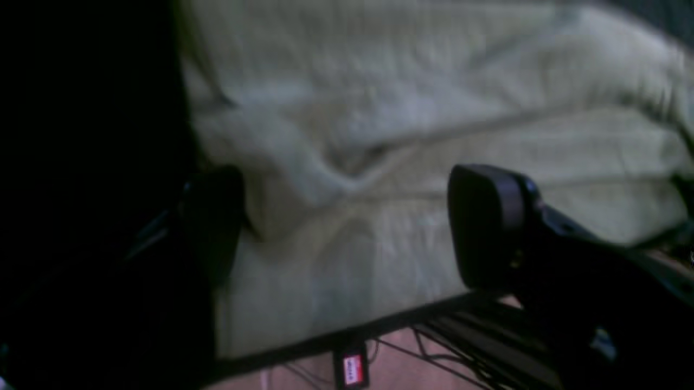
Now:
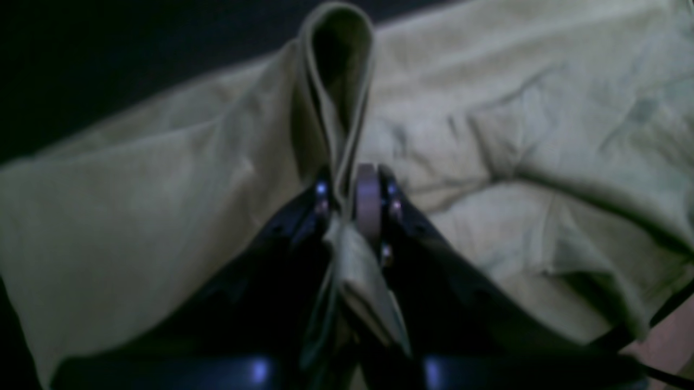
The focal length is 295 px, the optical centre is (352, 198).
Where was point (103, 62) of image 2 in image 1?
out of view
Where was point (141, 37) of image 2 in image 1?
out of view
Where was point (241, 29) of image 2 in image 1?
out of view
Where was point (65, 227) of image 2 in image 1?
[411, 21]
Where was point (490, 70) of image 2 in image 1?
[622, 50]
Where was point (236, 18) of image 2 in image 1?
out of view
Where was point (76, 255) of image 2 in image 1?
[414, 44]
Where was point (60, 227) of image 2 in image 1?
[409, 20]
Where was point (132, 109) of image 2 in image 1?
out of view
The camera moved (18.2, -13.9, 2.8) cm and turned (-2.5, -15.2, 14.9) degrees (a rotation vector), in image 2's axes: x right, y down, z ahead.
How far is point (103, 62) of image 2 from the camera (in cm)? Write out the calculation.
Match in image 1: out of view, so can't triangulate
Depth ≈ 14.0 cm
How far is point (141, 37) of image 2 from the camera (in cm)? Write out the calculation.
Match in image 1: out of view, so can't triangulate
Depth ≈ 14.3 cm
